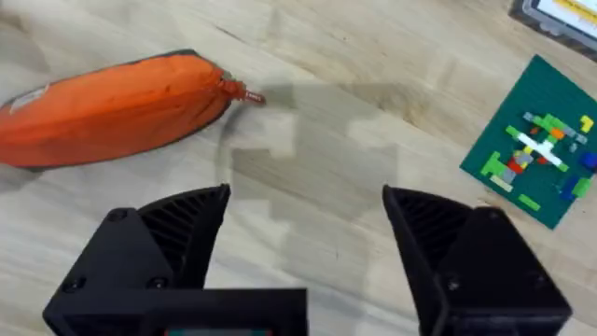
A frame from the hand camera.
Pixel 478,13 sits thirty-nine centimetres from the camera.
Looking at pixel 192,179 and pixel 127,101, the camera sits closer to pixel 127,101.
Pixel 362,252 sits forty-two centimetres from the camera.
Pixel 384,81 has a depth from the camera of thirty-nine centimetres.
From the viewpoint of this photo, pixel 422,77 is forty centimetres away.
The camera sees pixel 255,156 at a depth of thirty-nine centimetres.
